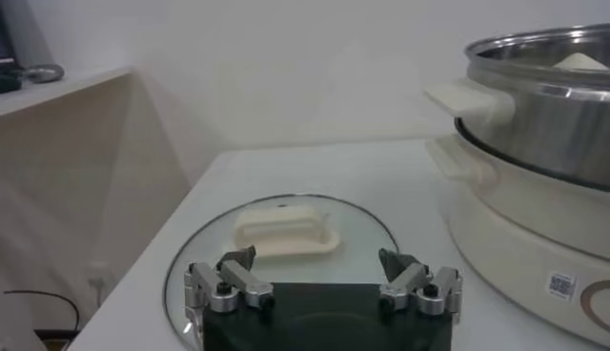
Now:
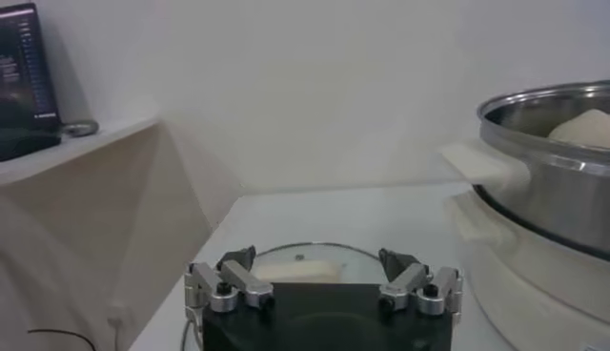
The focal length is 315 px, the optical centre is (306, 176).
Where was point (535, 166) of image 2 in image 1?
[520, 98]
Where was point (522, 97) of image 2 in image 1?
[510, 41]
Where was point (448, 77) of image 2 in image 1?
[435, 28]
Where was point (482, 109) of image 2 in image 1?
[471, 48]
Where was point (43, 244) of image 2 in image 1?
[12, 204]
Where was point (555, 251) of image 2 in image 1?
[533, 183]
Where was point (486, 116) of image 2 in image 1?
[475, 54]
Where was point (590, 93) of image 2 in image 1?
[575, 39]
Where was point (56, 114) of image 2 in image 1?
[14, 60]
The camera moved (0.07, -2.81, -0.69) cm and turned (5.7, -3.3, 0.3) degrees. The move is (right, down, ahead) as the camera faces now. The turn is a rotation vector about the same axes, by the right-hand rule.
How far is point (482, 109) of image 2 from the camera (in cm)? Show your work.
Match in image 1: (471, 48)
Lens distortion: small
With the camera's turn undone = (471, 48) rotated by (-5.7, 3.3, -0.3) degrees = (488, 79)
Disparity in y = 79 - 109 = -30 px
Pixels from centre = 79 - 176 = -97 px
Depth = (focal length * move down - pixels from centre * move ahead) / disparity = (315 * (-2.81) - (-97) * (-0.69)) / (-30) = (-885.15 - 66.93) / (-30) = -952.08 / (-30) = 31.7 cm
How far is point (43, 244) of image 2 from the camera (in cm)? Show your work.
Match in image 1: (12, 204)
Lens distortion: small
With the camera's turn undone = (12, 204) rotated by (-5.7, 3.3, -0.3) degrees = (41, 235)
Disparity in y = 235 - 244 = -9 px, too small to triangulate
Depth ~ 89.4 cm
